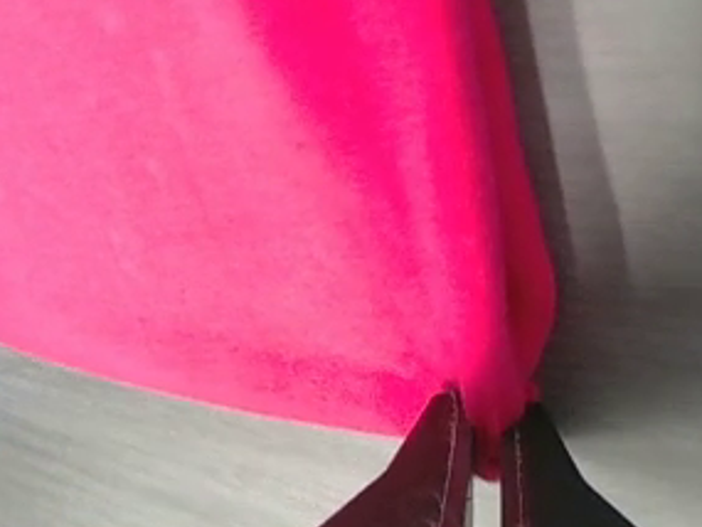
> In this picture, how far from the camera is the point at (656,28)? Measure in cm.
about 10.5 centimeters
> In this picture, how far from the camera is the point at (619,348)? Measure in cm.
about 13.0 centimeters
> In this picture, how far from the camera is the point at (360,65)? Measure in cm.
about 12.4 centimeters
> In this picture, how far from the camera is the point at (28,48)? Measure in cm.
about 16.5 centimeters
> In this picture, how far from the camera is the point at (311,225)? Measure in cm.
about 14.4 centimeters
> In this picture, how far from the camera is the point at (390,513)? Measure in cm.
about 9.4 centimeters
